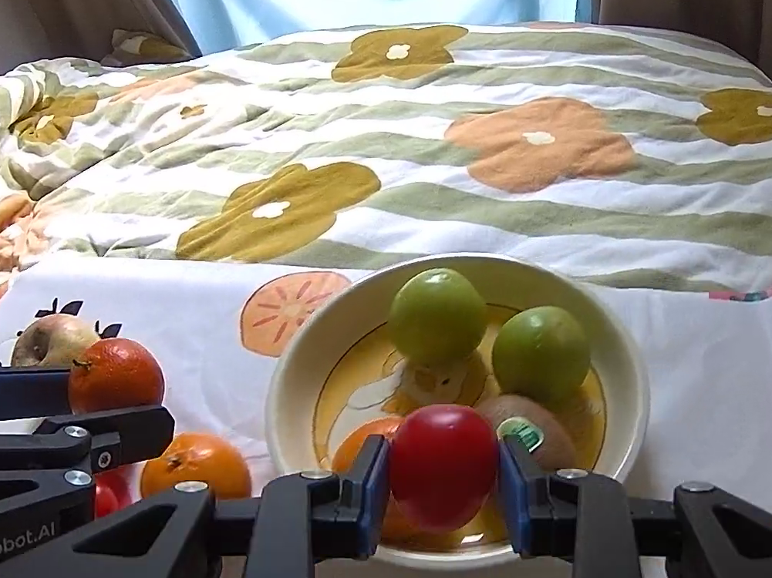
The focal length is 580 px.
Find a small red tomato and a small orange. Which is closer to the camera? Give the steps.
Small red tomato: at (446, 452), depth ≈ 13.2 cm
Small orange: at (210, 459), depth ≈ 26.4 cm
Depths: 13.2 < 26.4
Closer: small red tomato
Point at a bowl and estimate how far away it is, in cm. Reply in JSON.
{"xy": [338, 376], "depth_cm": 33.8}
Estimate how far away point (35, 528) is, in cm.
9.1
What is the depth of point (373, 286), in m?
0.354
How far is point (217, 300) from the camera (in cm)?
40.9
